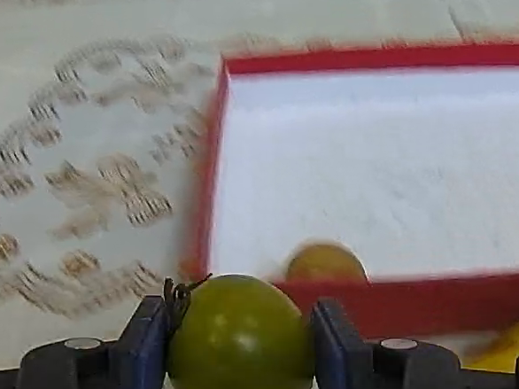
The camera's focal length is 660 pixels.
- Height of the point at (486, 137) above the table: 0.0 inches.
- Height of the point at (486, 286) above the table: 1.2 inches.
